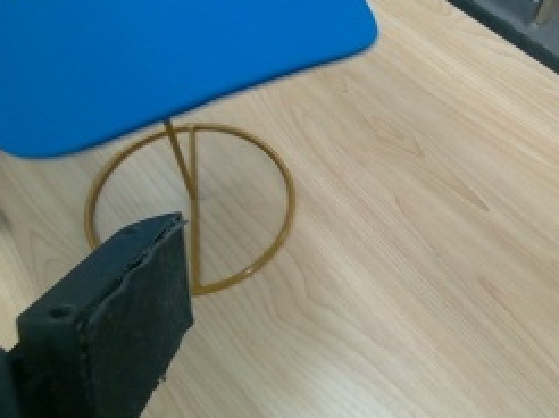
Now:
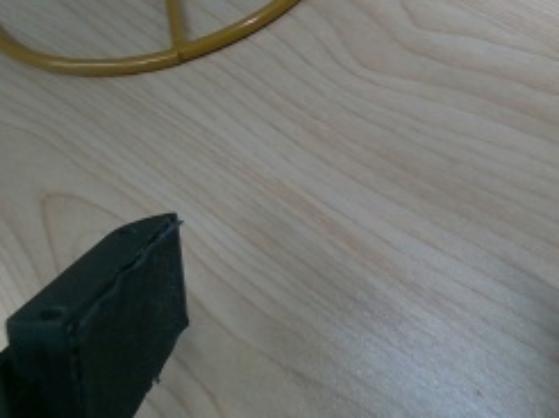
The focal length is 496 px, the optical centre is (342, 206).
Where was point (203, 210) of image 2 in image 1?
[195, 382]
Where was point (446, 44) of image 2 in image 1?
[319, 312]
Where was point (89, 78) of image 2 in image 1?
hidden
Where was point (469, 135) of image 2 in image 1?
[315, 366]
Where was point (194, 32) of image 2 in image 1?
[203, 277]
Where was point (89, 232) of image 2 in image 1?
hidden
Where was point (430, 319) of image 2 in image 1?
out of view
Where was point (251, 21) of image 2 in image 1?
[232, 280]
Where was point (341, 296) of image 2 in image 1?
out of view
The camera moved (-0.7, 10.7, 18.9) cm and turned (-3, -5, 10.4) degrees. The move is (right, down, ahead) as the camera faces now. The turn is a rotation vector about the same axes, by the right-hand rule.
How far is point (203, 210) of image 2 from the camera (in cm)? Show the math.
In image 1: (195, 382)
Lens distortion: small
Corrected for the turn = (195, 382) rotated by (3, 5, -10.4) degrees = (273, 369)
Parallax in y = 369 - 210 = 159 px
Pixels from centre = 369 - 206 = 163 px
Depth = (focal length × move down - pixels from centre × move ahead) / parallax = (496 × 10.7 - 163 × 18.9) / 159 = (5307.2 - 3080.7) / 159 = 2226.5 / 159 = 14.0 cm
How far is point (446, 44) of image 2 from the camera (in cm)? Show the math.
In image 1: (319, 312)
Lens distortion: small
Corrected for the turn = (319, 312) rotated by (3, 5, -10.4) degrees = (379, 284)
Parallax in y = 284 - 44 = 240 px
Pixels from centre = 284 - 206 = 78 px
Depth = (focal length × move down - pixels from centre × move ahead) / parallax = (496 × 10.7 - 78 × 18.9) / 240 = (5307.2 - 1474.2) / 240 = 3833 / 240 = 16.0 cm
